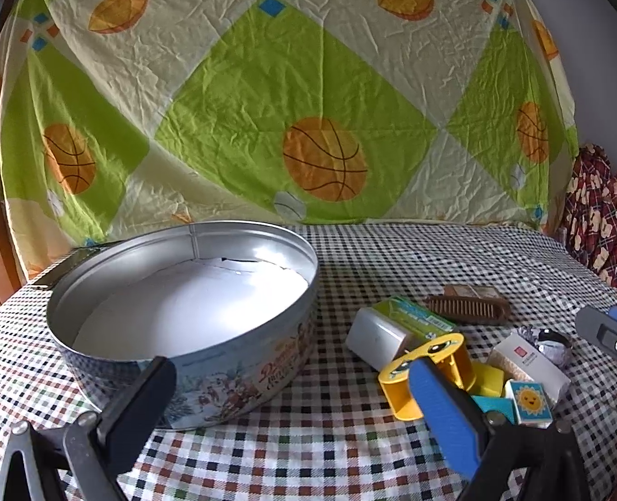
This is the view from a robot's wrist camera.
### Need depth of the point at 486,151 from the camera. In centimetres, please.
50.5 centimetres.

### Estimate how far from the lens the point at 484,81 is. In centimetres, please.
44.3 centimetres.

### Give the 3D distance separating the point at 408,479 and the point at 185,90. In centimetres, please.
56.7 centimetres.

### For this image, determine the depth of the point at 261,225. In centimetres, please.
33.2 centimetres.

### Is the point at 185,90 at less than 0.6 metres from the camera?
Yes.

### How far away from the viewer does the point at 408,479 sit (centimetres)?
11.1 centimetres.

